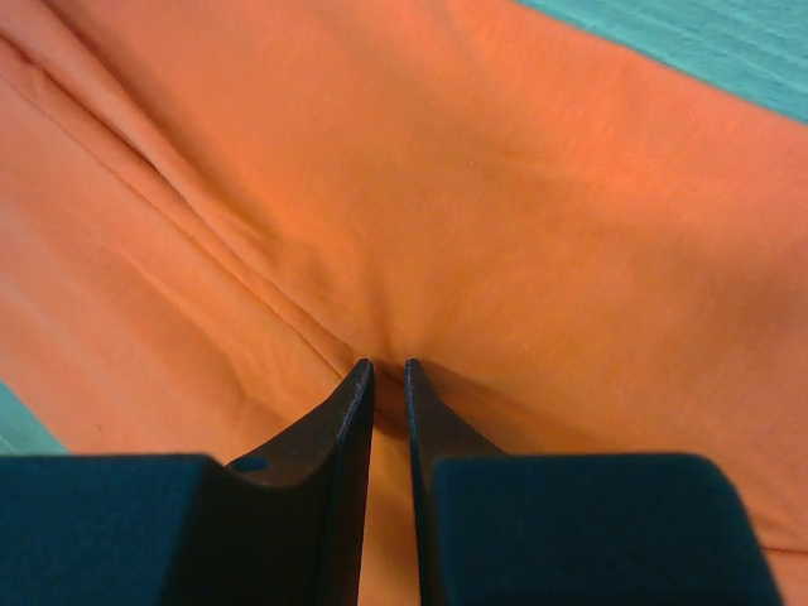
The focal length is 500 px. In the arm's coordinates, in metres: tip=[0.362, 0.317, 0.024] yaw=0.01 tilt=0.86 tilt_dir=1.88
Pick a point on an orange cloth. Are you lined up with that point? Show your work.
Orange cloth: pixel (505, 188)
Where the gripper would land if lowered straight down: (388, 370)
Offset right in the image: about 0.036 m
Offset up in the image: about 0.052 m
Image right, in the arm's axes = (cos(yaw), sin(yaw)) = (cos(0.01), sin(0.01)) = (1.000, 0.010)
Image up, in the arm's axes = (-sin(yaw), cos(yaw)) = (-0.010, 1.000)
Move = offset right * image right + offset up * image up = 0.036 * (1.000, 0.010) + 0.052 * (-0.010, 1.000) = (0.035, 0.052) m
Target = tip + move = (0.362, 0.317) + (0.035, 0.052) = (0.397, 0.369) m
Length of the move = sqrt(0.035^2 + 0.052^2) = 0.063 m
Lined up (within 0.02 m)? 0.063 >= 0.02, so no
